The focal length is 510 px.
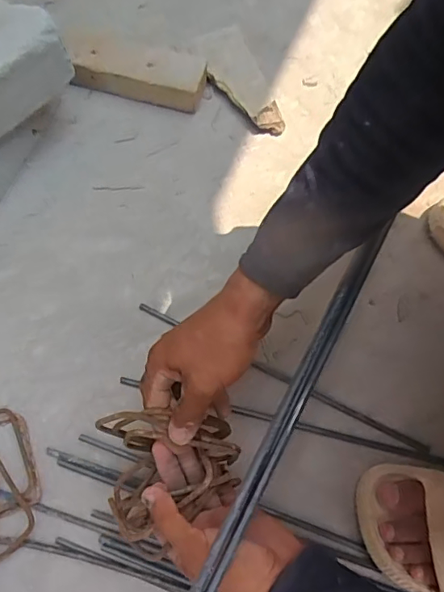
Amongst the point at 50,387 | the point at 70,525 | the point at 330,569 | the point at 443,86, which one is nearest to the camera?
the point at 443,86

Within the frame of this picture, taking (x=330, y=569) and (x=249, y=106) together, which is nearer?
(x=330, y=569)

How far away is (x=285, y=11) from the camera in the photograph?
0.776m

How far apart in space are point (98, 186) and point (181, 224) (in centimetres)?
11.8

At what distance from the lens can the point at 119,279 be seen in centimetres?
60.4

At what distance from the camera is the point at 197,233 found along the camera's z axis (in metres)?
0.639

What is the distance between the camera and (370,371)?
0.578 meters

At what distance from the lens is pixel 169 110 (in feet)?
2.302

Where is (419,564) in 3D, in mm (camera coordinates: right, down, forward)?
(185, 255, 471)

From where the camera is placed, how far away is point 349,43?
755 millimetres

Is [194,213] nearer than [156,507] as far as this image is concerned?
No

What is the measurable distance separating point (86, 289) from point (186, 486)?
0.273 metres

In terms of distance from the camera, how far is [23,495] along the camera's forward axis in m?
0.490

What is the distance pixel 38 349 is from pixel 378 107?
1.400 ft

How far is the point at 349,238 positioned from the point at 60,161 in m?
0.432

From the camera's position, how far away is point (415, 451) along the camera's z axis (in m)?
0.544

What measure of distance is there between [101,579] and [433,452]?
1.214 feet

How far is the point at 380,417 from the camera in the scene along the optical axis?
22.06 inches

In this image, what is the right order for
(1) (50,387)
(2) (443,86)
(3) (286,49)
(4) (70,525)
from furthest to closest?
(3) (286,49), (1) (50,387), (4) (70,525), (2) (443,86)

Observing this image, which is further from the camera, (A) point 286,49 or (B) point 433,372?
(A) point 286,49

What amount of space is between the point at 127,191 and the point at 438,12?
16.33 inches

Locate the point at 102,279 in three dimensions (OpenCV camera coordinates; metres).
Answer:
(-0.145, -0.016, 0.604)

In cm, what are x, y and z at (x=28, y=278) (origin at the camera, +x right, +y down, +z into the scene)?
(-23.4, -1.8, 60.3)
